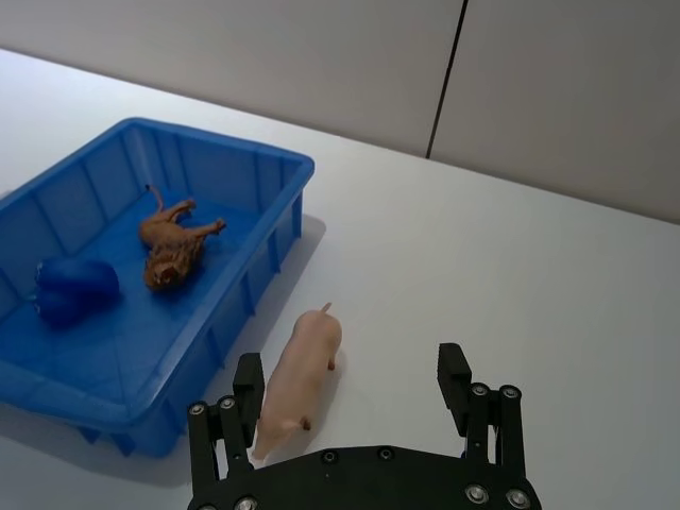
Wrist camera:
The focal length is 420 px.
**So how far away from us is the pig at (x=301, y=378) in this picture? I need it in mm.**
230 mm.

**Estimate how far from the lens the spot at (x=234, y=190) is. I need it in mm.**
379 mm.

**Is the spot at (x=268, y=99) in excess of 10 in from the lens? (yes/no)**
Yes.

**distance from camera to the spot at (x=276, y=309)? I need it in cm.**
31.8 cm.

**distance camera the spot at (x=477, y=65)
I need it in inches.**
16.4 in.

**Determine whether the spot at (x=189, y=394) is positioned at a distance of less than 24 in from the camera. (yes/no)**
Yes.

